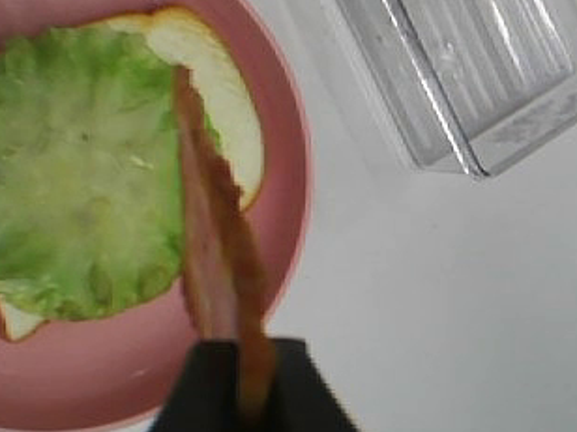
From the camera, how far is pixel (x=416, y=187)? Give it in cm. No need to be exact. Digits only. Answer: 47
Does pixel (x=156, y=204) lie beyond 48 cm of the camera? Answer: no
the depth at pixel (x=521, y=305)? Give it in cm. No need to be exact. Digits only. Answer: 50
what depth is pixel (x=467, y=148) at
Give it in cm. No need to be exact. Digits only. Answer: 42
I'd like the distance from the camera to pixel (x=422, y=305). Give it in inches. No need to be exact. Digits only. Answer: 18
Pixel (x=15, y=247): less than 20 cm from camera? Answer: no
